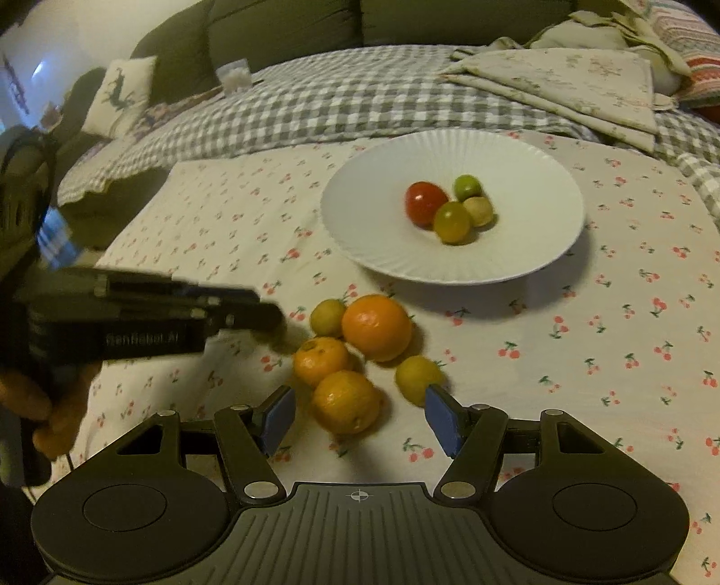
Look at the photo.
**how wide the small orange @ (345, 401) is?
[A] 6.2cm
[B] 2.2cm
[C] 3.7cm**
[C]

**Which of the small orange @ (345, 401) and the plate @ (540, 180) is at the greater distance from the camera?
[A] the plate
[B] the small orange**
[A]

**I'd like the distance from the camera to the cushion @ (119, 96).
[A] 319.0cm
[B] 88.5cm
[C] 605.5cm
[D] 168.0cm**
[B]

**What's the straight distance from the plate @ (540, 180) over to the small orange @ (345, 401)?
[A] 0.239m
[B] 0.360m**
[A]

